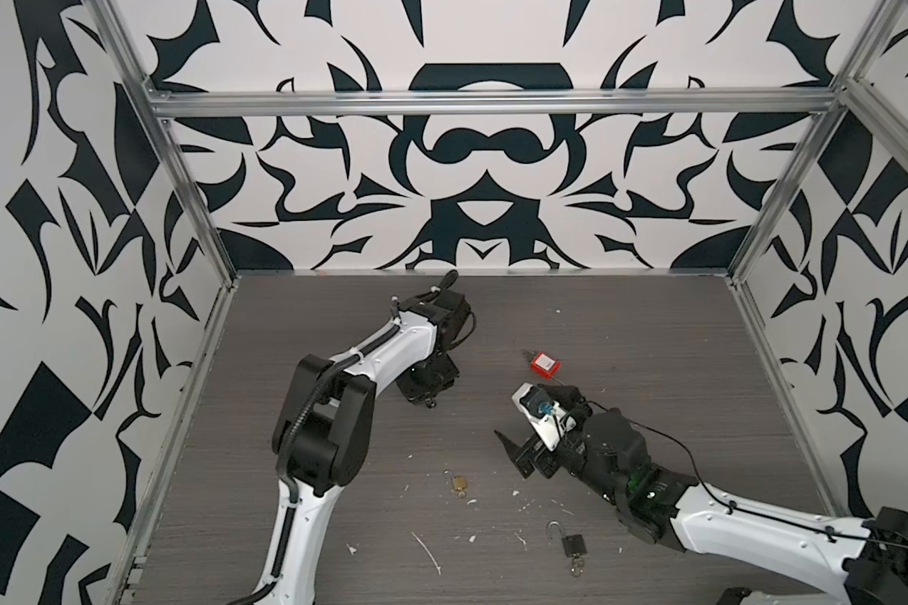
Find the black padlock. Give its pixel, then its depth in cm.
(575, 547), 85.1 cm
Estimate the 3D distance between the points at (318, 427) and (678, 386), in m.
0.766
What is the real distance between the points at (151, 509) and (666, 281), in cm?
114.9
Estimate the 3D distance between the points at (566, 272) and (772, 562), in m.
0.839
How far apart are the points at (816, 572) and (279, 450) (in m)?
0.538
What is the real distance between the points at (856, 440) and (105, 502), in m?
1.270
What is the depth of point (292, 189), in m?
1.116
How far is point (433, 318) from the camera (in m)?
0.749
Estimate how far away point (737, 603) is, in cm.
66.1
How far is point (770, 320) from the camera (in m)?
1.184
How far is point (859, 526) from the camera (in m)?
0.477
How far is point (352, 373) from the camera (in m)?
0.602
